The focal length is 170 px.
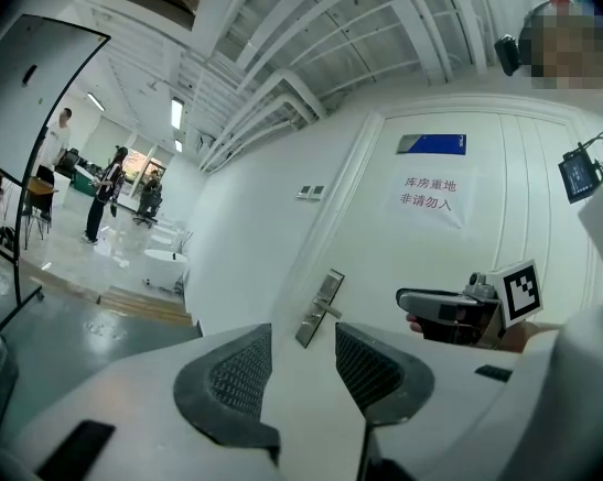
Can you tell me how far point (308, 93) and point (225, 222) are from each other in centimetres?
155.8

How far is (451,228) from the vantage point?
411 mm

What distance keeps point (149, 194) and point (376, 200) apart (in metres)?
5.616

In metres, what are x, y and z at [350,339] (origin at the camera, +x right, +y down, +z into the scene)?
(0.026, 0.052, 0.078)

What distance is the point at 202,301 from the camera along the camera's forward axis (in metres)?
1.551

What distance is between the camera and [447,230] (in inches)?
16.46

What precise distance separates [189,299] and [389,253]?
241.9 cm

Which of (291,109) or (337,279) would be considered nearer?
(337,279)

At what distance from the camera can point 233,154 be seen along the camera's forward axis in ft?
8.905

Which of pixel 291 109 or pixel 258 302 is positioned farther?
pixel 291 109

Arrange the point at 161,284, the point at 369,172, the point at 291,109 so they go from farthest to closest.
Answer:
the point at 161,284 → the point at 291,109 → the point at 369,172

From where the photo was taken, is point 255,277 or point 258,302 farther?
point 255,277

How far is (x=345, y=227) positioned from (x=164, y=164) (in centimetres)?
586.2

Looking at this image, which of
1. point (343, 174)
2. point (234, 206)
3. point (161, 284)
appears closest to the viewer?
point (343, 174)

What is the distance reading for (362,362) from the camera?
66 mm

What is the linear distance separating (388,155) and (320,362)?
2.999 feet

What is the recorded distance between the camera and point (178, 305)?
1.864 m

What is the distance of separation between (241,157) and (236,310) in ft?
8.463

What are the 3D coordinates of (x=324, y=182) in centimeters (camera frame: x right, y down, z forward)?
(12.7, -32.3, 88.9)

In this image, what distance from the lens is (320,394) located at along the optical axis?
18.77 inches

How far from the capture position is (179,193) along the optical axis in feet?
13.847

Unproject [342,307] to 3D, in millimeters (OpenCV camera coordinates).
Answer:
(148, 245, 571)

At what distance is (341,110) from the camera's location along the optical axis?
1.090 metres
